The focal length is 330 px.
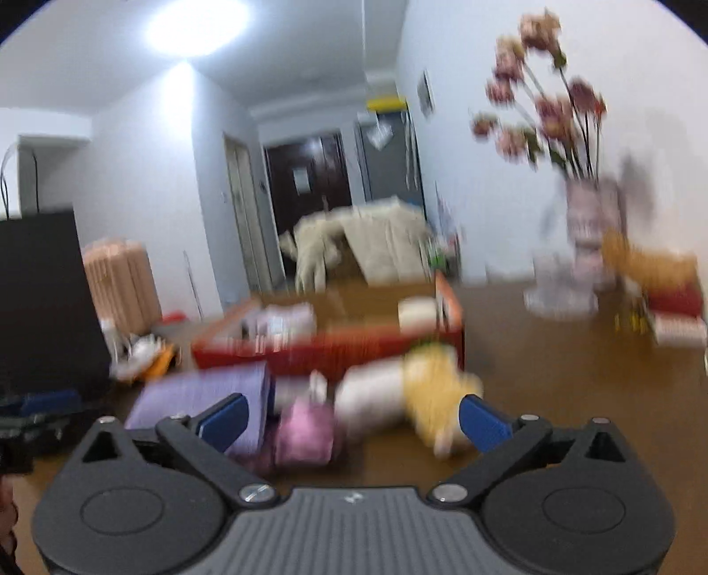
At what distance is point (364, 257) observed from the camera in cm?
121.9

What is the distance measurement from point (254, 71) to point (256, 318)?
11.801ft

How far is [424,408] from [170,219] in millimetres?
3084

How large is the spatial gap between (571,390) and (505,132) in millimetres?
548

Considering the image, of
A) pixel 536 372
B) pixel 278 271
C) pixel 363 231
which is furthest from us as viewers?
pixel 278 271

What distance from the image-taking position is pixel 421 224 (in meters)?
1.173

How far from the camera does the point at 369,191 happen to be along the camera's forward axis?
298.2 cm

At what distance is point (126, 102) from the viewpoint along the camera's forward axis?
216.0 cm

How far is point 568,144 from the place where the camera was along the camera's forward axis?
0.469 meters

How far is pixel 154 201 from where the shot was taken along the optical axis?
2.522 meters

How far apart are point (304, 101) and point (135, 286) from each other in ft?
14.399

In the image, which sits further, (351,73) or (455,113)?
(351,73)

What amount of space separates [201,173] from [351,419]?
304.2 cm

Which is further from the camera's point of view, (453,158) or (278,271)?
(278,271)

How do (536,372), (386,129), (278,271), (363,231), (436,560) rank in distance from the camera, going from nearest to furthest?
(436,560) → (536,372) → (363,231) → (386,129) → (278,271)

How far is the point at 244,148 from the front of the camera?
12.163 ft

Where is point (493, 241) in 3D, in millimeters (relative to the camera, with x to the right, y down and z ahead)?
(645, -368, 1421)

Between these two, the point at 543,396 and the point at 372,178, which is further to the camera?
the point at 372,178

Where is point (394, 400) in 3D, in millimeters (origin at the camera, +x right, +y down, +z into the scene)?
(34, 71, 279)

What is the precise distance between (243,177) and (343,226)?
3.344 m

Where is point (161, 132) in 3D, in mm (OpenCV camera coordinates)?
(-1809, -1744, 2302)

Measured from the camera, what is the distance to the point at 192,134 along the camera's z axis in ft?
7.723

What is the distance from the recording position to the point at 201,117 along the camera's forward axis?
8.146 ft
